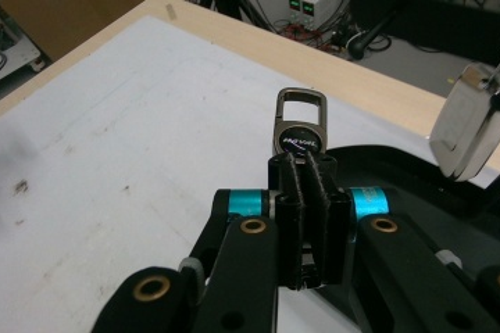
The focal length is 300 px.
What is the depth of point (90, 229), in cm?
33.7
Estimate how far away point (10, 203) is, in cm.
38.1
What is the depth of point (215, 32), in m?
0.530
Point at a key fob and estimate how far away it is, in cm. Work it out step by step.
Position in the image: (471, 125)
Endpoints: (443, 171), (498, 76)
Span in pixels = √((498 - 443)² + (171 - 76)²) = 110 px
Physical span ≈ 6.1 cm
Depth = focal length · physical span / span in pixels = 300 · 6.1 / 110 = 16.6 cm
